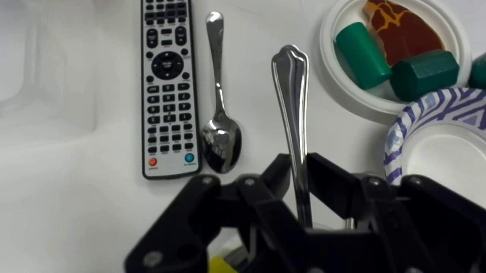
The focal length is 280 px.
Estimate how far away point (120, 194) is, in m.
0.247
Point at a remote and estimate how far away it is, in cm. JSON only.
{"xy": [171, 147], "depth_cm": 23.9}
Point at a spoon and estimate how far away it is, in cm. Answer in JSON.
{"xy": [221, 132], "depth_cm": 24.2}
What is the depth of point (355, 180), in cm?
12.3
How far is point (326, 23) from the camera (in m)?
0.285
